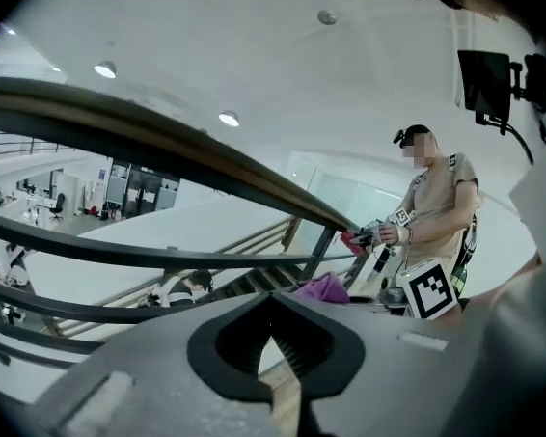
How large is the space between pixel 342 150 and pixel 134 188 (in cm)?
816.9

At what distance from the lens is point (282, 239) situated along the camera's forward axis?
2886mm

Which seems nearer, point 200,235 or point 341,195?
point 200,235

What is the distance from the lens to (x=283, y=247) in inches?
115.91

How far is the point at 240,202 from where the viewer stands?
2034 mm

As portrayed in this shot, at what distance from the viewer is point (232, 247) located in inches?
84.95

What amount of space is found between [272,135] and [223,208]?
266.7cm

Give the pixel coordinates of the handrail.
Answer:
[150,138]

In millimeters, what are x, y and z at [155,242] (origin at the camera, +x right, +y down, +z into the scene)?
(-1416, 286, 1450)

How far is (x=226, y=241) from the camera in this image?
2.088 metres

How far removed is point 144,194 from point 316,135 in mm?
7603

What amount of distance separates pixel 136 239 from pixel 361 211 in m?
4.547

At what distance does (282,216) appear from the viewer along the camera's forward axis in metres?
2.667

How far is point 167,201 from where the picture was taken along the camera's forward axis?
6.355 metres

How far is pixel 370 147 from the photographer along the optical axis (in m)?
1.840

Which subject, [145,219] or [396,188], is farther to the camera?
[396,188]

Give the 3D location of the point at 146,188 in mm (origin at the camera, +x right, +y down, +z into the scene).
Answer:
(-6010, -1477, 5504)

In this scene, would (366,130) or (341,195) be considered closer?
(366,130)
